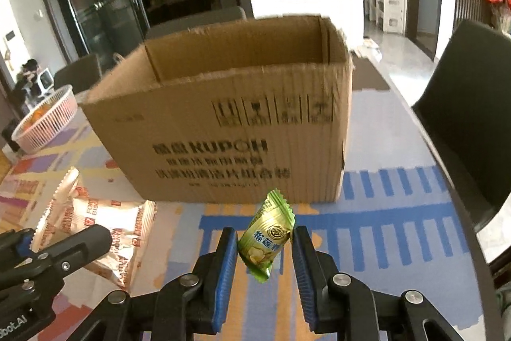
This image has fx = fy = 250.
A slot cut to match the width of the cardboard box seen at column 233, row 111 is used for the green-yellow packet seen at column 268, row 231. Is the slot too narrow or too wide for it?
too wide
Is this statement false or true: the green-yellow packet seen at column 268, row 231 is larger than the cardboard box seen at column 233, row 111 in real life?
false
